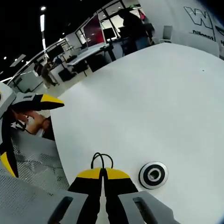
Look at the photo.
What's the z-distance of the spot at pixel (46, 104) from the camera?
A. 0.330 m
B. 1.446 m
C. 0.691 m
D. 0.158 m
D.
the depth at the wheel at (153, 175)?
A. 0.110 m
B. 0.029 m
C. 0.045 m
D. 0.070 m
A.
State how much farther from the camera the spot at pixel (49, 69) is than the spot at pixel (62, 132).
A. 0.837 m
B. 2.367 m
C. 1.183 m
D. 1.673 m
B.
